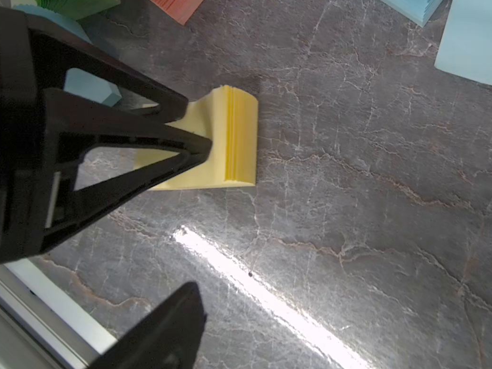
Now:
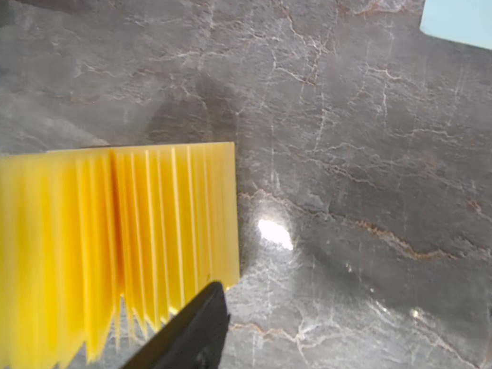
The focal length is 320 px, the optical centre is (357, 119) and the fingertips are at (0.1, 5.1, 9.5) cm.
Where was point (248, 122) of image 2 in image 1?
[324, 111]
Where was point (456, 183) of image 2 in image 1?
[451, 159]
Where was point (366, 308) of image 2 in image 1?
[388, 235]
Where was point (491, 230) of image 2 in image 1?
[471, 189]
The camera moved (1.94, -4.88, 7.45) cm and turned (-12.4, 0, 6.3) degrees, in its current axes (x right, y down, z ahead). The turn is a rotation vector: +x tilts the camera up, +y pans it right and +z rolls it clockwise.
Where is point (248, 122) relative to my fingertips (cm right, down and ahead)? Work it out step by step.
Match in image 1: (324, 111)
Lens distortion: small
Corrected for the turn = (324, 111) rotated by (12.4, 0, -6.3) degrees = (318, 44)
Parallax in y = 44 - 122 = -78 px
Pixels from centre = 44 - 119 = -75 px
Depth = (focal length * move down - pixels from centre * move ahead) / parallax = (320 * (-4.88) - (-75) * 7.45) / (-78) = (-1561.6 - (-558.75)) / (-78) = -1002.85 / (-78) = 12.9 cm
Right of the camera = (x - centre x) * depth / focal length = (248 - 357) * 12.9 / 320 = -4.4 cm
Down from the camera = (y - centre y) * depth / focal length = (122 - 119) * 12.9 / 320 = 0.1 cm
Offset = (right, down, depth) - fingertips = (-4.4, 0.1, 12.9) - (0.1, 5.1, 9.5) = (-4.5, -5.0, 3.4) cm
Would the fingertips close on that exact spot? no
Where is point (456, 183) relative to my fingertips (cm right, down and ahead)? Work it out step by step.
Match in image 1: (451, 159)
Lens distortion: small
Corrected for the turn = (451, 159) rotated by (12.4, 0, -6.3) degrees = (451, 79)
Parallax in y = 79 - 183 = -104 px
Pixels from centre = 79 - 119 = -40 px
Depth = (focal length * move down - pixels from centre * move ahead) / parallax = (320 * (-4.88) - (-40) * 7.45) / (-104) = (-1561.6 - (-298)) / (-104) = -1263.6 / (-104) = 12.1 cm
Right of the camera = (x - centre x) * depth / focal length = (456 - 357) * 12.1 / 320 = 3.7 cm
Down from the camera = (y - centre y) * depth / focal length = (183 - 119) * 12.1 / 320 = 2.4 cm
Offset = (right, down, depth) - fingertips = (3.7, 2.4, 12.1) - (0.1, 5.1, 9.5) = (3.6, -2.7, 2.6) cm
Would the fingertips close on that exact spot? no
